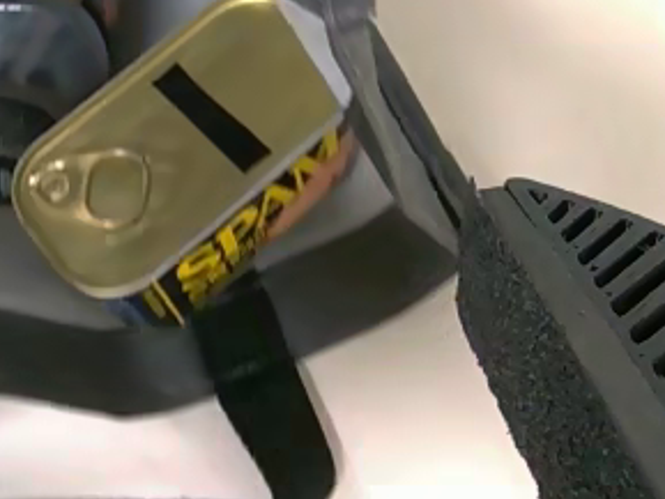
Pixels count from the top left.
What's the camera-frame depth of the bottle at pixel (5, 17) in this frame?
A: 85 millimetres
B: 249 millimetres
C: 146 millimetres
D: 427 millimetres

B

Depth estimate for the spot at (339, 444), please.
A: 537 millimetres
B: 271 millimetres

B

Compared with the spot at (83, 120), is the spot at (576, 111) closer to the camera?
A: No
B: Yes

A

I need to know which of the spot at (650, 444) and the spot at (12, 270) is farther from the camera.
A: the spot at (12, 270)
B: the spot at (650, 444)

A

